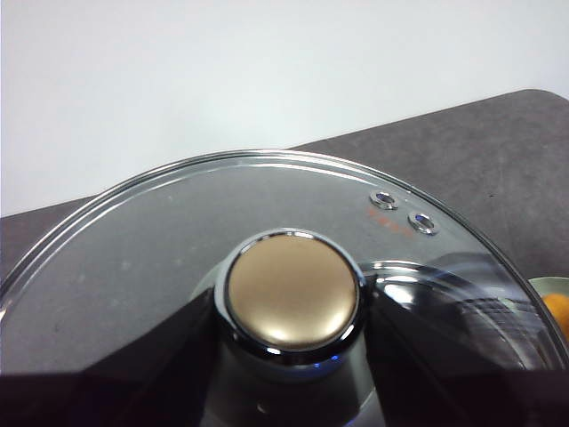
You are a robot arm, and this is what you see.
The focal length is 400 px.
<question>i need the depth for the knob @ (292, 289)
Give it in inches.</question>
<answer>4.3 inches.</answer>
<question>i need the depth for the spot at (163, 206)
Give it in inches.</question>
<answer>7.5 inches.</answer>
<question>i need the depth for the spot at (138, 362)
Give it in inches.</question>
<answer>3.3 inches.</answer>
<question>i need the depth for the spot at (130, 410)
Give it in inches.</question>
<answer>2.8 inches.</answer>
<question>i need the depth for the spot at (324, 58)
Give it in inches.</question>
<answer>29.0 inches.</answer>
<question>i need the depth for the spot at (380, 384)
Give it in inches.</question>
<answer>4.2 inches.</answer>
